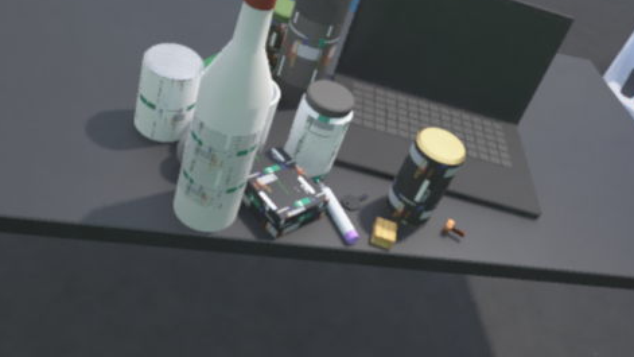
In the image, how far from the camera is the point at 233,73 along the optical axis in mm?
618

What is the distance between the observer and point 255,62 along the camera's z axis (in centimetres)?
61.8

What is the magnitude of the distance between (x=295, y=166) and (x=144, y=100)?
0.206 meters

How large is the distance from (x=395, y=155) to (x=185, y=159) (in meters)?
0.348

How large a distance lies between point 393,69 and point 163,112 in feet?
1.364

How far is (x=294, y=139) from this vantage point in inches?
32.74

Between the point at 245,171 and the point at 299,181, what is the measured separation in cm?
11.0

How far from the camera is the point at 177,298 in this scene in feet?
4.850

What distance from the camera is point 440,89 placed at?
1.067 meters

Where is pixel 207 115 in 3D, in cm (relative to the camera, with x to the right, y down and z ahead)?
(-11.0, -6.4, 64.5)

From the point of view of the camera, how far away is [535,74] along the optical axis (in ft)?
3.430

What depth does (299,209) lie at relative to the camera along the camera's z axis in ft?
2.521

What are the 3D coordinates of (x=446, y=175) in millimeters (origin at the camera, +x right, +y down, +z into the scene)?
(159, -4, 796)

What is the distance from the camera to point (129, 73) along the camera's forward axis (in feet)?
3.015

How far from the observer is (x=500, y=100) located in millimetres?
1074

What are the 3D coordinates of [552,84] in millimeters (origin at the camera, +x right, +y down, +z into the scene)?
(471, -190, 1278)
